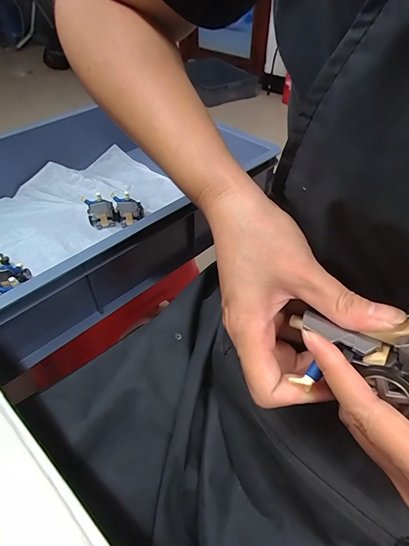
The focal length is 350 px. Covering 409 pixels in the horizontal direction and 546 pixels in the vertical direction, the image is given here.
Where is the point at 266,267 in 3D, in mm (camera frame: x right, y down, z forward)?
(31, -3, 172)

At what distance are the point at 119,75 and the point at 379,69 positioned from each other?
0.520ft

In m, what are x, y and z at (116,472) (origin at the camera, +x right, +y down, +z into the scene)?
(-0.062, 0.141, 0.245)

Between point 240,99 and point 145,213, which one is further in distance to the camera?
point 240,99

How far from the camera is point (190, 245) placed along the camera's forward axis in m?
0.556

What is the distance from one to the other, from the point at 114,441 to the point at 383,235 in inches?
8.73

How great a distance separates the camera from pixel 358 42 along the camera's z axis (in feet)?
0.428

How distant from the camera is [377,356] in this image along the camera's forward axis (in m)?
0.161

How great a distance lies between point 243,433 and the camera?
0.786 feet

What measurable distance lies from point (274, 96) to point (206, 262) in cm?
217.0

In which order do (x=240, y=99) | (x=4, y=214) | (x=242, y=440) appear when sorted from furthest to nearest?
(x=240, y=99), (x=4, y=214), (x=242, y=440)

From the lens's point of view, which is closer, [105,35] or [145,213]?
[105,35]

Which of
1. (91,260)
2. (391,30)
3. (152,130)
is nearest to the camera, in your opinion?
(391,30)

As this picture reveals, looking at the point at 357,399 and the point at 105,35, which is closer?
the point at 357,399

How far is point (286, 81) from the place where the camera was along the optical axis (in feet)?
7.472

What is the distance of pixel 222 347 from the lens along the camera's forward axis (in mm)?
262

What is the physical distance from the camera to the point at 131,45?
0.227 metres

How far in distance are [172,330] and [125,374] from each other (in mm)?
51

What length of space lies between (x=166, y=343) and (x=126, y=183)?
0.526 metres

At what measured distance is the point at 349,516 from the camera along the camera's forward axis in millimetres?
184

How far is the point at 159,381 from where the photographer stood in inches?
10.68

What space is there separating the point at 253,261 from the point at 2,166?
73.8 cm

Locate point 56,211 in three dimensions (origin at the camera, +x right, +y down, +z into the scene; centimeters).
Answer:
(-27.8, -11.6, 65.2)
